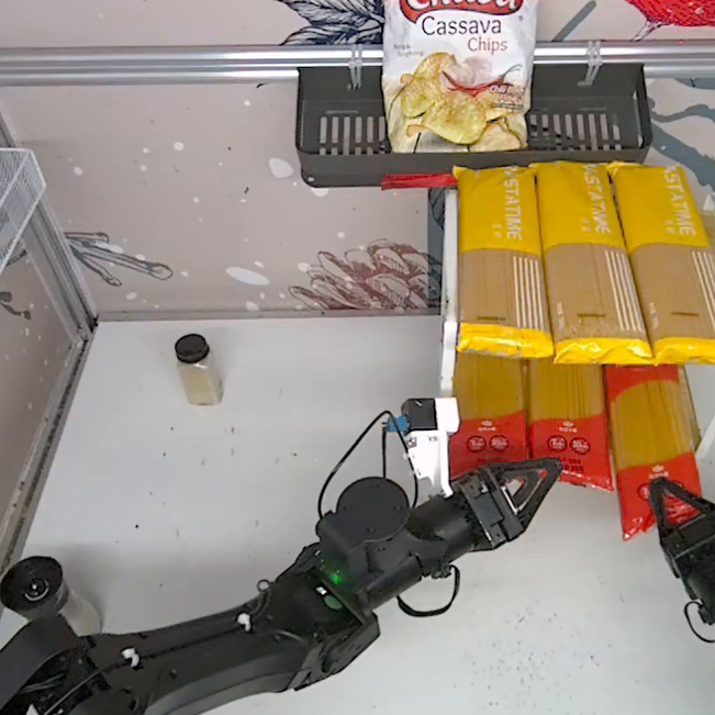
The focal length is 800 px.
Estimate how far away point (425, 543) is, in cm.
67.2
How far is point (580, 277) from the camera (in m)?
0.775
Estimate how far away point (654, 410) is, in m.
0.865
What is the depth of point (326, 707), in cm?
85.5
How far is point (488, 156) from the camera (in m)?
0.890
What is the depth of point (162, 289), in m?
1.238
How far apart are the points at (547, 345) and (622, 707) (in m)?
0.417
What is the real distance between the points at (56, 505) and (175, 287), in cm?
38.2
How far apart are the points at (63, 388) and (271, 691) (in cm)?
78.8
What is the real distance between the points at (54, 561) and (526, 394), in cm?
53.6
